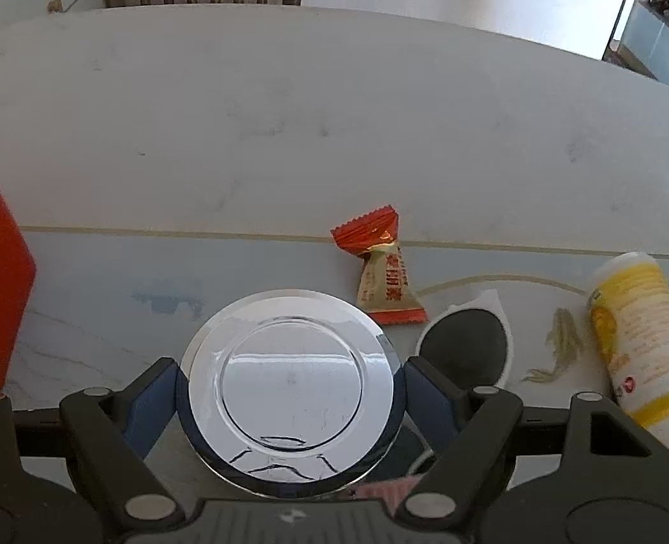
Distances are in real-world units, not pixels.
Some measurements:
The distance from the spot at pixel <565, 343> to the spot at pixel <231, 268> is 17.2 centimetres.
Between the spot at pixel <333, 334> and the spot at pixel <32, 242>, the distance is 18.2 centimetres.
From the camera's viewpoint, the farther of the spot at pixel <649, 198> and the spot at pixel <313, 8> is the spot at pixel <313, 8>.
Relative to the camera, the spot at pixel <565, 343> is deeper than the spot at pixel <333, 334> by 7.2 centimetres.
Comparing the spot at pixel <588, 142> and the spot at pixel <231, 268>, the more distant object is the spot at pixel <588, 142>.
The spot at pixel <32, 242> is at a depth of 22.2 centimetres.
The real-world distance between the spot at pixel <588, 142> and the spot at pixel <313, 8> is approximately 28.7 centimetres.
